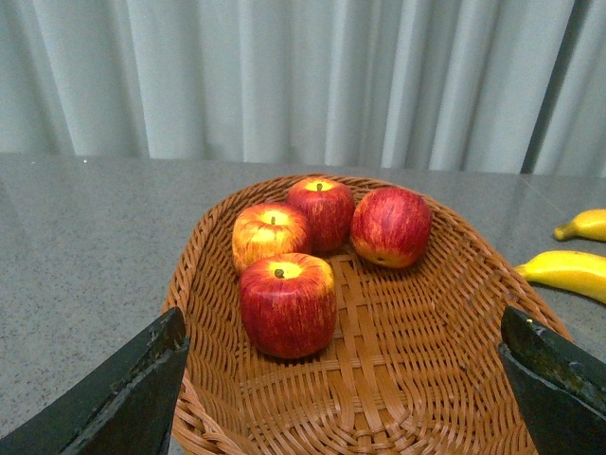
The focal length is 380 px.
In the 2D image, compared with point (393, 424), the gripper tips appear higher.
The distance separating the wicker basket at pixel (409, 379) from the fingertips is 0.18 m.
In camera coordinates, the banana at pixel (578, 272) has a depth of 0.35 m.
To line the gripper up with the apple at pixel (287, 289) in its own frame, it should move 0.02 m left and 0.08 m down.
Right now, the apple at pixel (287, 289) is 0.14 m from the gripper tips.
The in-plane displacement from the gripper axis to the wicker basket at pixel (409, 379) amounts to 0.06 m right and 0.14 m down.
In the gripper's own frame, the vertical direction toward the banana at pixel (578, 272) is down.
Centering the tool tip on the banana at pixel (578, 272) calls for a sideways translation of 0.25 m right.
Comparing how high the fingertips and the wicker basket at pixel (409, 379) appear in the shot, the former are higher.
